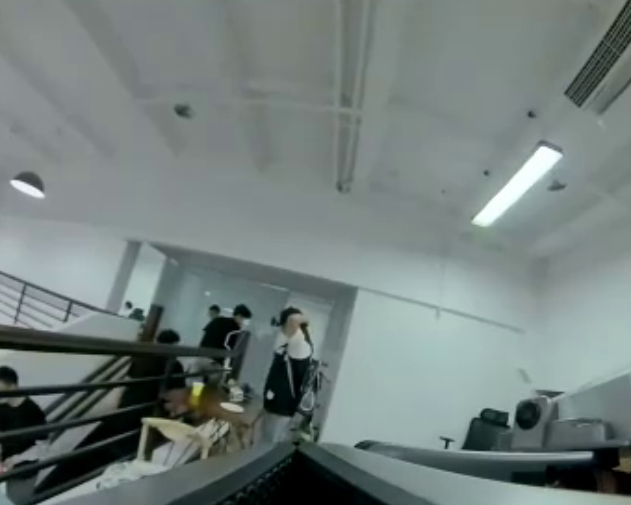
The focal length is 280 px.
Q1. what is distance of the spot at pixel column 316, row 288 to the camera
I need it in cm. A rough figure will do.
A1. 416

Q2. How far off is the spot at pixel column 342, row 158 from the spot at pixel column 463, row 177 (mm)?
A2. 1407

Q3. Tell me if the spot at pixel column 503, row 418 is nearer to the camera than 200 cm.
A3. nope

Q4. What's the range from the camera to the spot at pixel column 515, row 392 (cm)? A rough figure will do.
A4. 292

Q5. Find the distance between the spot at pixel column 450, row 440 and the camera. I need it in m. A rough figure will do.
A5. 2.56

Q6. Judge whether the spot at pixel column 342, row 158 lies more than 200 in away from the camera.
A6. nope

